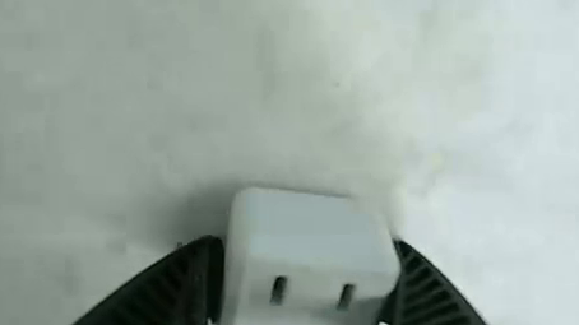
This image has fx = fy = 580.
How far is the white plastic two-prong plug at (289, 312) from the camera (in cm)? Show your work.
Actual span: about 3.1 cm
Opposite edges: (223, 304), (376, 323)
Span in pixels = sqrt((376 - 223)^2 + (323 - 304)^2) = 154 px
Distance from the camera = focal length * actual span / span in pixels = 580 * 3.1 / 154 = 11.7 cm
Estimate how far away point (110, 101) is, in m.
0.13
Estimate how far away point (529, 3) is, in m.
0.11
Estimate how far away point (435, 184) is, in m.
0.13
